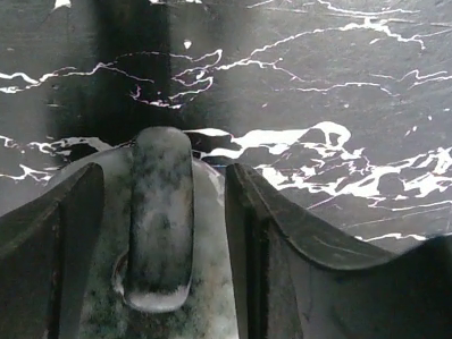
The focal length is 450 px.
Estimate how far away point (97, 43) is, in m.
0.150
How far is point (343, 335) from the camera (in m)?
0.054
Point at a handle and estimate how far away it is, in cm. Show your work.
Position in the image: (161, 200)
Edges: (156, 312), (167, 127)
Span in the image = sqrt((167 - 156)**2 + (312 - 127)**2) = 185 px
Actual span ~ 5.7 cm
Distance = focal length * actual span / span in the image = 450 * 5.7 / 185 = 13.9 cm
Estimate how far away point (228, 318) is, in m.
0.141
